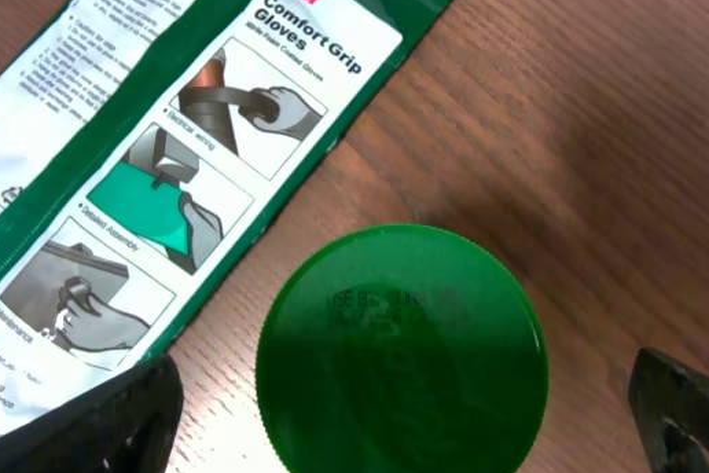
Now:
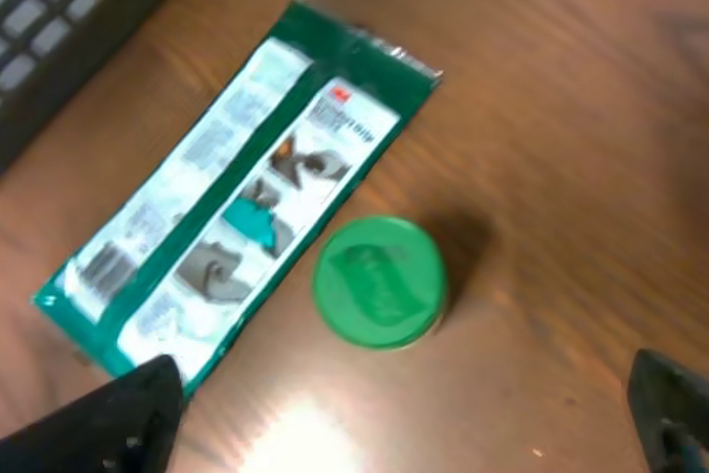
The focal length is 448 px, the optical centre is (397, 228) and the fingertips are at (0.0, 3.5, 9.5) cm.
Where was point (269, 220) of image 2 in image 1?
[180, 205]
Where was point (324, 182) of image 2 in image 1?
[278, 139]
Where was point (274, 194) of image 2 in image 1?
[187, 158]
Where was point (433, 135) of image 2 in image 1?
[458, 66]
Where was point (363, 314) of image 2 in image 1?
[372, 444]
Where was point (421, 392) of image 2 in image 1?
out of view
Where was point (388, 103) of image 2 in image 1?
[385, 10]
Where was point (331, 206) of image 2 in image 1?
[290, 182]
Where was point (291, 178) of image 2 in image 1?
[219, 130]
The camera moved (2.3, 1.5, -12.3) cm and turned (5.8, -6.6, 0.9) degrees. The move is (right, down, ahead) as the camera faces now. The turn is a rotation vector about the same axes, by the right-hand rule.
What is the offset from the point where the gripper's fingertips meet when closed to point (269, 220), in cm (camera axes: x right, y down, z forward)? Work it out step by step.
Match in image 1: (180, 205)
Lens distortion: small
Without the rotation = (180, 205) rotated by (-5.8, 6.6, -0.9) degrees = (241, 253)
Disparity in y = 253 − 220 = 33 px
Pixels from centre = 253 − 228 = 25 px
Depth = (focal length × move down − pixels from centre × move ahead) / disparity = (448 × 1.5 − 25 × (-12.3)) / 33 = (672 − (-307.5)) / 33 = 979.5 / 33 = 29.7 cm
Right of the camera = (x − centre x) × depth / focal length = (269 − 397) × 29.7 / 448 = -8.5 cm
Down from the camera = (y − centre y) × depth / focal length = (220 − 228) × 29.7 / 448 = -0.5 cm
From the fingertips = (right, down, depth) − fingertips = (-8.5, -0.5, 29.7) − (0.0, 3.5, 9.5) = (-8.5, -4.0, 20.2) cm
Would the fingertips close on that exact spot? no
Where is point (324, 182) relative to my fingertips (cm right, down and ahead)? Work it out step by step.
Match in image 1: (278, 139)
Lens distortion: small
Without the rotation = (278, 139) rotated by (-5.8, 6.6, -0.9) degrees = (332, 188)
Disparity in x = 332 − 324 = 8 px, too small to triangulate
Estimated depth ≈ 31.3 cm
Right of the camera = (x − centre x) × depth / focal length = (324 − 397) × 31.3 / 448 = -5.1 cm
Down from the camera = (y − centre y) × depth / focal length = (182 − 228) × 31.3 / 448 = -3.2 cm
From the fingertips = (right, down, depth) − fingertips = (-5.1, -3.2, 31.3) − (0.0, 3.5, 9.5) = (-5.1, -6.7, 21.8) cm
Would the fingertips close on that exact spot? no
